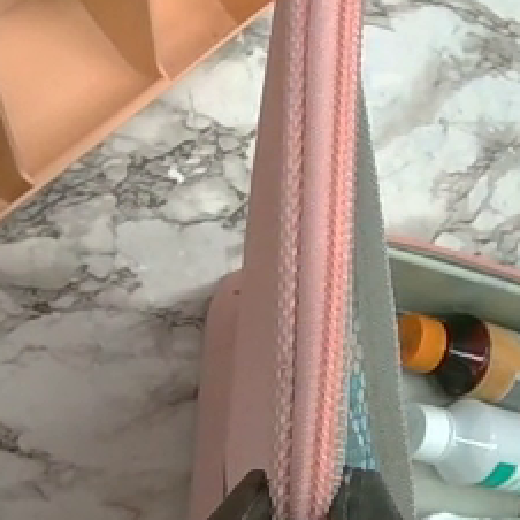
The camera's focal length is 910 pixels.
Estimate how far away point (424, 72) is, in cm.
53.3
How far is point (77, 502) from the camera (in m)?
0.38
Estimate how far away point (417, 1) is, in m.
0.54
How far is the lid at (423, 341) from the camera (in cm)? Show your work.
Real size ~ 2.9 cm
Endpoints: (423, 314), (423, 371)
Apparent size = 371 - 314 = 57 px
Depth = focal length * real size / apparent size = 910 * 2.9 / 57 = 46.3 cm
